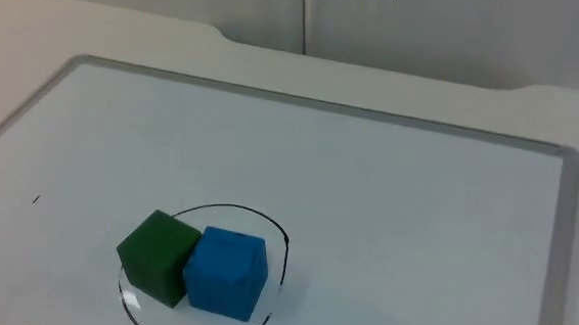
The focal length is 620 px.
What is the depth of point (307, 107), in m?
0.68
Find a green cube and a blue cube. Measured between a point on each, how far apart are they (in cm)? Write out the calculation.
Green cube: pixel (154, 253), depth ≈ 47.9 cm
Blue cube: pixel (225, 270), depth ≈ 45.6 cm
Offset in the image plane ≈ 5.6 cm
Depth offset = 47.9 − 45.6 = 2.3 cm
Straight-line distance = √(offset in the image plane² + depth offset²) = √(5.6² + 2.3²) = 6.1 cm
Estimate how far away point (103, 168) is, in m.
0.63
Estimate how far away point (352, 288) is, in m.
0.50
